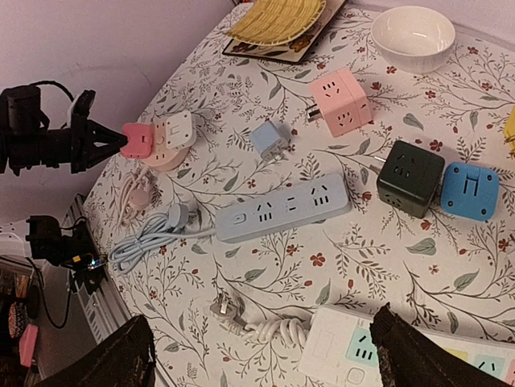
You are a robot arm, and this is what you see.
[request] If a perception system reported the blue cube socket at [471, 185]'s side relative to the gripper in the camera view without error, which side would it report, right or left?
[reply] Right
[request] In a per-half count of items, which half's total, left or right, does the blue cube socket not add to?
[reply] Left
